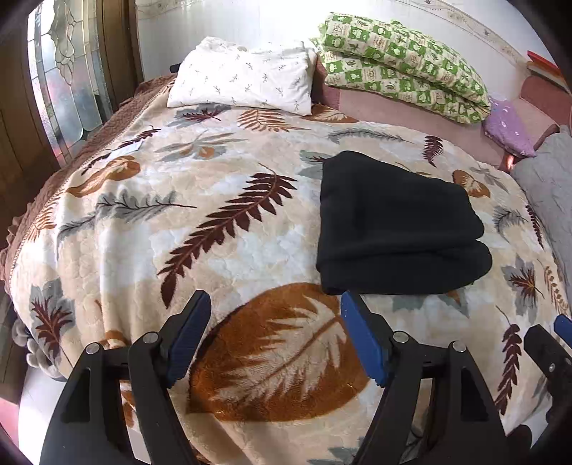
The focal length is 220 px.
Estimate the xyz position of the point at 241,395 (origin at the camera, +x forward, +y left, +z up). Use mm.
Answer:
(120, 23, -110)

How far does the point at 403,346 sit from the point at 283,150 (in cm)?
34.6

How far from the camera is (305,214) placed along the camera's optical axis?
9.77 inches

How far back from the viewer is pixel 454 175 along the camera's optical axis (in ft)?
1.164

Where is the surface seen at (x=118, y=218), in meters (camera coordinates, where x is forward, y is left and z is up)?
(0.215, 0.188, 0.019)

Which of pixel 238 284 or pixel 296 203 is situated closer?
pixel 238 284

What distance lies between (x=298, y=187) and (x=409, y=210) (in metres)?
0.142

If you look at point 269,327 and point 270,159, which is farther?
point 270,159

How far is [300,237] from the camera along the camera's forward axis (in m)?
0.224

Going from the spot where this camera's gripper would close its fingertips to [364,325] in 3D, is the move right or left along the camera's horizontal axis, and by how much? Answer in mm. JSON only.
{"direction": "right", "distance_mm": 38}

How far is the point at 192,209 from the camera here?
0.241 m

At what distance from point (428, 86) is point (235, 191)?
557mm

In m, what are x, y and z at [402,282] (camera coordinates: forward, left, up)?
(0.167, -0.111, -0.042)

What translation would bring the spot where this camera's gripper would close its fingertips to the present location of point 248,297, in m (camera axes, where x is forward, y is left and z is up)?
(0.041, 0.021, -0.016)

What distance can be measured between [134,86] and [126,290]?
3.718ft

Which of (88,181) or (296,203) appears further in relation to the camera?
(88,181)

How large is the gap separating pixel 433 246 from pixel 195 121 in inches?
20.88

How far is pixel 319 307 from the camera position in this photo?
0.558 feet

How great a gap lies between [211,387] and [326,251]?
0.453 ft

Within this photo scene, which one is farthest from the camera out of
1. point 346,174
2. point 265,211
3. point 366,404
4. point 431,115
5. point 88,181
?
point 431,115

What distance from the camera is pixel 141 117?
1.528 ft

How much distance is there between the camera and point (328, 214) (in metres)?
0.205

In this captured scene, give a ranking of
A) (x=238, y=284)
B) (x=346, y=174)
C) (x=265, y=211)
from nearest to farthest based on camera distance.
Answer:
(x=238, y=284)
(x=346, y=174)
(x=265, y=211)

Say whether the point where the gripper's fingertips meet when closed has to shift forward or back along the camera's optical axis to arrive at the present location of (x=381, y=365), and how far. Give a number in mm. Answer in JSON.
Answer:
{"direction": "back", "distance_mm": 69}

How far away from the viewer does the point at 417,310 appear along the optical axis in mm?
167

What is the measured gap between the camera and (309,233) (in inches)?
9.04

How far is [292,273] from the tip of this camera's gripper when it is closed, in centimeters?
6.4
